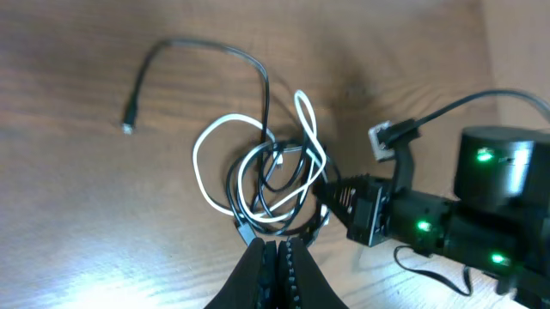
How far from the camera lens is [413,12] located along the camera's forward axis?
541 mm

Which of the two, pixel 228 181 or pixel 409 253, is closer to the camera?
pixel 228 181

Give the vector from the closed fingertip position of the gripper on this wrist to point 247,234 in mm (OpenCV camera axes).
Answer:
(-32, 55, 215)

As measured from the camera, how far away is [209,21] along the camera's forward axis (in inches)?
12.42

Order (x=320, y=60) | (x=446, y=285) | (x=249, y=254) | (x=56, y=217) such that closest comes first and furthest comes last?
(x=249, y=254) → (x=56, y=217) → (x=320, y=60) → (x=446, y=285)

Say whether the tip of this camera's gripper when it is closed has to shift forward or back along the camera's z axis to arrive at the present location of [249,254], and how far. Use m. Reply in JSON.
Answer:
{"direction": "back", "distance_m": 0.017}

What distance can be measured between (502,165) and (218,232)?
0.26 meters

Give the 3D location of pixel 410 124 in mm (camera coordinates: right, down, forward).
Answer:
(136, -31, 284)

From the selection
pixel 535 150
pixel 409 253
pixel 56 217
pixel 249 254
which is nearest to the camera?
pixel 249 254

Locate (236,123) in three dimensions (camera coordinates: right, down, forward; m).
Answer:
(-0.046, -0.037, 0.323)

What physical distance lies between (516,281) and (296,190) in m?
0.21

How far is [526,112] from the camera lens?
66.4 centimetres

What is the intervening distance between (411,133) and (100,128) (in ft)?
0.98

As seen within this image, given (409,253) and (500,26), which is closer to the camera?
(409,253)

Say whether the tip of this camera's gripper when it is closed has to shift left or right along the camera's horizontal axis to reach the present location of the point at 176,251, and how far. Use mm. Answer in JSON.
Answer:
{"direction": "left", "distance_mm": 99}

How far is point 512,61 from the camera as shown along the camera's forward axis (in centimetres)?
67.1

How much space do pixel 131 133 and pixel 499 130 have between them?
0.32 metres

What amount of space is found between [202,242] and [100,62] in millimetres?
200

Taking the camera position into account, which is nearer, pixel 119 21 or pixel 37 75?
pixel 37 75

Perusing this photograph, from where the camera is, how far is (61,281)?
0.23 metres

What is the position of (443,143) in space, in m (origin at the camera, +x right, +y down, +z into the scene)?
(0.335, -0.022, 0.557)

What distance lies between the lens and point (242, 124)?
0.33 meters

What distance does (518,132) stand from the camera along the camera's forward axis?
20.6 centimetres

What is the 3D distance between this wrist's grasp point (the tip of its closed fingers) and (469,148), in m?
0.19

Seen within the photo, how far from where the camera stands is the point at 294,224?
353 millimetres

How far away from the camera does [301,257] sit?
7.7 centimetres

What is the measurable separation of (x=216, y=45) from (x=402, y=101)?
34.3 centimetres
